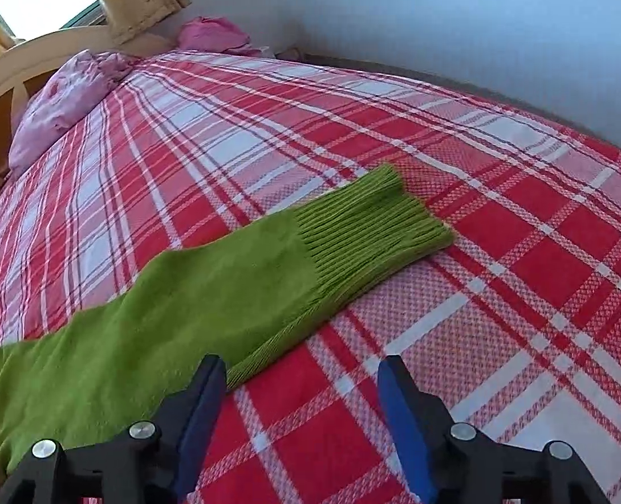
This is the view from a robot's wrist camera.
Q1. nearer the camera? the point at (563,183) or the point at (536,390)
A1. point at (536,390)

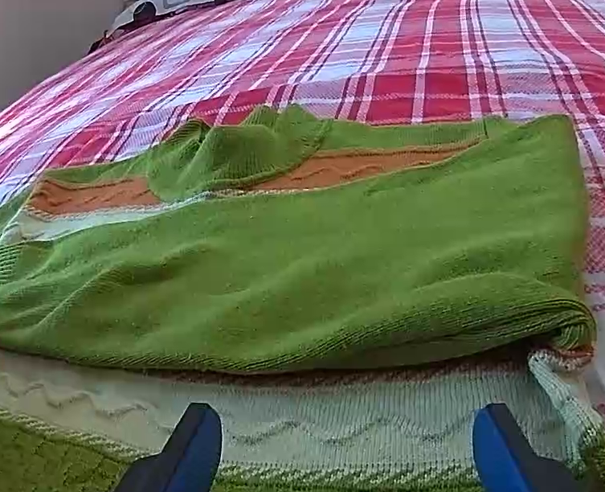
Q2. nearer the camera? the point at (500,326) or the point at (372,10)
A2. point at (500,326)

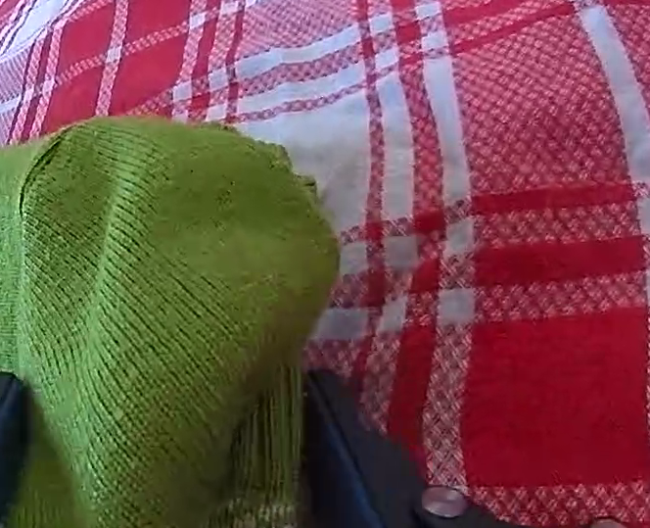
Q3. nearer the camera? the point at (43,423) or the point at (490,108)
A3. point at (43,423)

